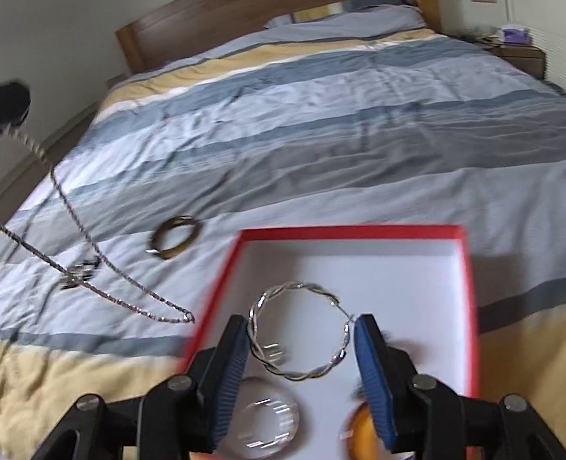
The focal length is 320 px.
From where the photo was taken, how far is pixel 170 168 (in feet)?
1.955

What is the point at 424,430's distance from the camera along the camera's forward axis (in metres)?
0.058

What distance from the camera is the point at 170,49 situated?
1.598 meters

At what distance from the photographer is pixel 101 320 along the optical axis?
0.328 meters

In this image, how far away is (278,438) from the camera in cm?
19.4

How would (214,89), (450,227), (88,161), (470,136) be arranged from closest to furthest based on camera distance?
(450,227) → (470,136) → (88,161) → (214,89)

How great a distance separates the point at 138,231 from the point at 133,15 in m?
1.821

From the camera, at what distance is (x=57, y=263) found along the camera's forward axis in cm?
46.0

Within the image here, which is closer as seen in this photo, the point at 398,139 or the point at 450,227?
the point at 450,227

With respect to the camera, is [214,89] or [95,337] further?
[214,89]

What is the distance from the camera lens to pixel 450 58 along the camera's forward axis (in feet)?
2.365

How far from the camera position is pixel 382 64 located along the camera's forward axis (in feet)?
2.589

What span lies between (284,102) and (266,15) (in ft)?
3.709

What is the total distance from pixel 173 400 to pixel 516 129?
0.534 m

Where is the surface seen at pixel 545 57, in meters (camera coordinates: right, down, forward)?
(1.309, -0.905, 1.006)

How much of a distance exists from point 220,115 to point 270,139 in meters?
0.287

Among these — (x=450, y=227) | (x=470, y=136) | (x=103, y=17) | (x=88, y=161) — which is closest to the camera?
(x=450, y=227)

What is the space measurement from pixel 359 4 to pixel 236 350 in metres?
1.694

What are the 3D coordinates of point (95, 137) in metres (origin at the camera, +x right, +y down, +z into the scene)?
(-0.814, -0.405, 1.161)

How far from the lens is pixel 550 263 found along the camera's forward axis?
8.03 inches

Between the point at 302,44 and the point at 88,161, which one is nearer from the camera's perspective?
the point at 88,161

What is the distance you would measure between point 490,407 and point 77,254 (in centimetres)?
56.9

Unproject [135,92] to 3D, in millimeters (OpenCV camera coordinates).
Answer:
(-731, -672, 1330)
